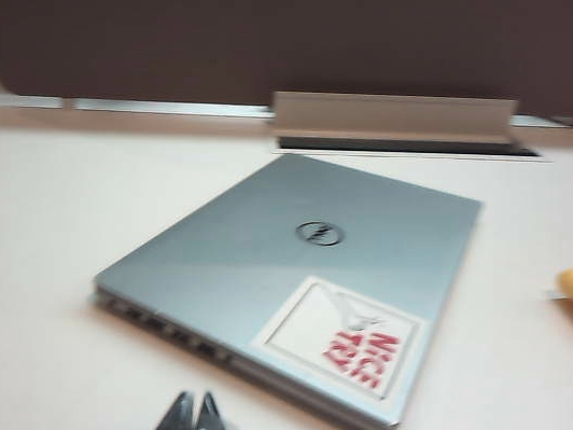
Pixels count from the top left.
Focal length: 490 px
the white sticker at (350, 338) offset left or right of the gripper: 77 millimeters to the right
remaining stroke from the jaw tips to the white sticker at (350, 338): 176 millimeters
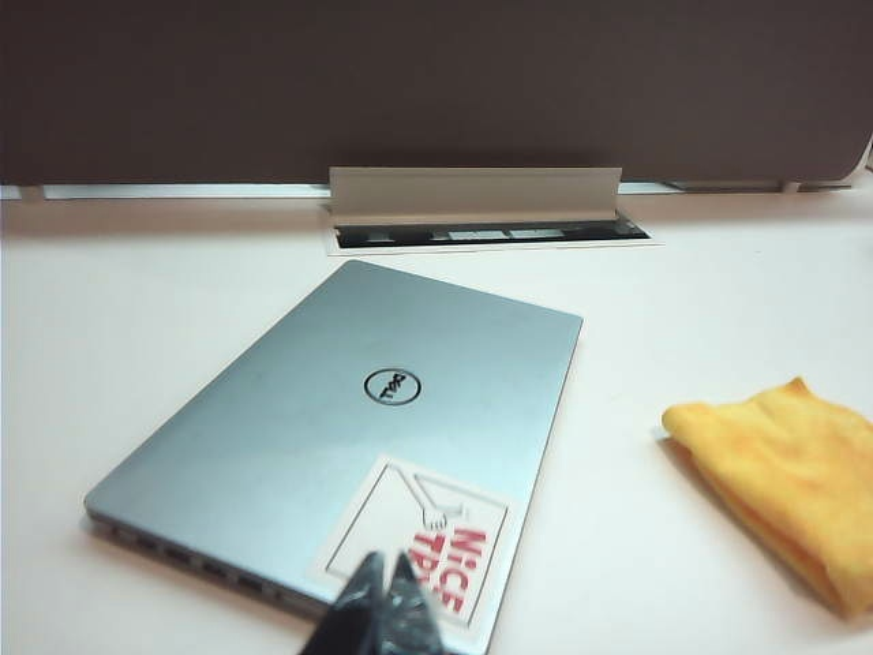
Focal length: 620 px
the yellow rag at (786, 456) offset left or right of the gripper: 237 millimeters to the right
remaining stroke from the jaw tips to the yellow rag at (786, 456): 266 millimeters
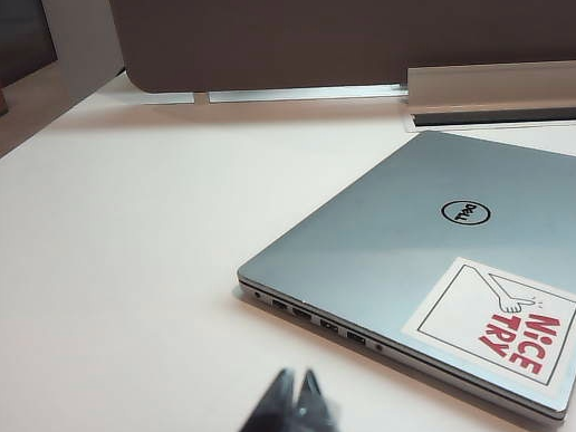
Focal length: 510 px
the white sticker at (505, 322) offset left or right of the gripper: 105 millimeters to the right
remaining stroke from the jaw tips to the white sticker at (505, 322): 169 millimeters
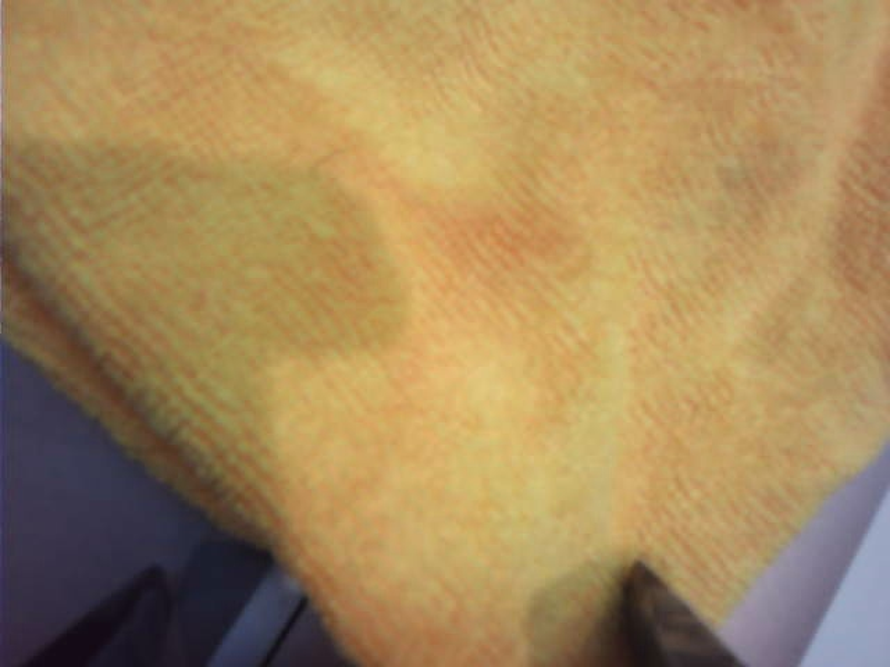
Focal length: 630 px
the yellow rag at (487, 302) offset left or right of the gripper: 14 millimeters to the right
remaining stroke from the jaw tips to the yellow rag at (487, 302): 22 millimeters
